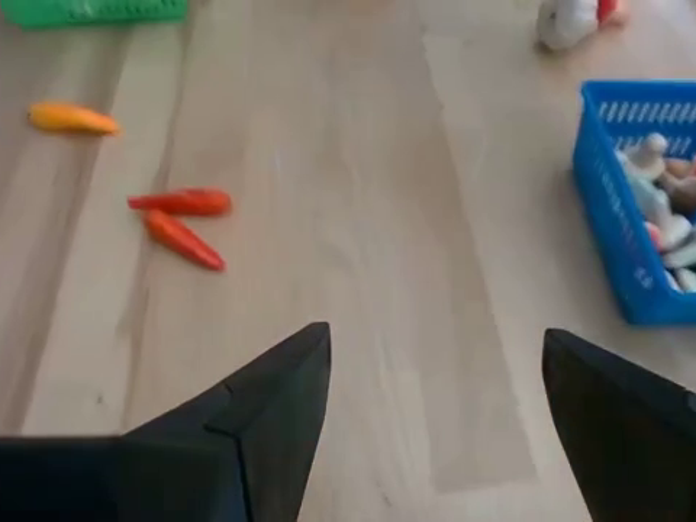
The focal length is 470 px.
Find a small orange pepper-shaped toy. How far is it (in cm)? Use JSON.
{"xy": [52, 115], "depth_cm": 30.5}
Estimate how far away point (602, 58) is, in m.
0.396
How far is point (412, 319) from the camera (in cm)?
25.7
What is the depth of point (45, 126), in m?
0.308
